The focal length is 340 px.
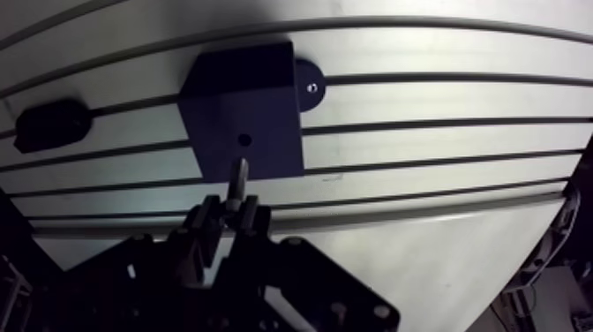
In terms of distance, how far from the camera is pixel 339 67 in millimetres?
259

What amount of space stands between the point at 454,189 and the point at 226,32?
293mm

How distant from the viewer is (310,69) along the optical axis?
253 millimetres

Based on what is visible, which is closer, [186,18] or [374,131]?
[186,18]

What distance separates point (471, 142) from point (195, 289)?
1.014 feet

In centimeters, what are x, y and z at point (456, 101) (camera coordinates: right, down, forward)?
(15.0, -6.7, 27.9)

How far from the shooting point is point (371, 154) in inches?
12.71

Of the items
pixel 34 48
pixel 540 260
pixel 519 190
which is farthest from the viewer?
pixel 540 260

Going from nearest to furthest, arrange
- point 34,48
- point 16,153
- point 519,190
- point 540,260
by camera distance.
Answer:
1. point 34,48
2. point 16,153
3. point 519,190
4. point 540,260

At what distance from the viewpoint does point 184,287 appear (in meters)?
0.098

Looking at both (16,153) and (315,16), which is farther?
(16,153)

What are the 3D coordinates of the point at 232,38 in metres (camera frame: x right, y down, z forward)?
(-0.046, -0.105, 0.241)

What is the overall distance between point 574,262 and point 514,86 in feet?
11.861

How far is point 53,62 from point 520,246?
642mm

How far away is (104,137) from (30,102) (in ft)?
0.314

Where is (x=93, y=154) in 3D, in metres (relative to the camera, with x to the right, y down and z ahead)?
(-0.216, -0.022, 0.322)

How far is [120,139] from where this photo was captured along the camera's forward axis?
30.5cm

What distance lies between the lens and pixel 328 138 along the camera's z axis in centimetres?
31.0

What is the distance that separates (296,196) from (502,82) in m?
0.242

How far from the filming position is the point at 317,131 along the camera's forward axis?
308mm

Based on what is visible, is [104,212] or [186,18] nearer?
[186,18]

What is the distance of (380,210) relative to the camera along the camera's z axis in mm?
384

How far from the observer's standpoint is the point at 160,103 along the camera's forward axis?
0.284 meters
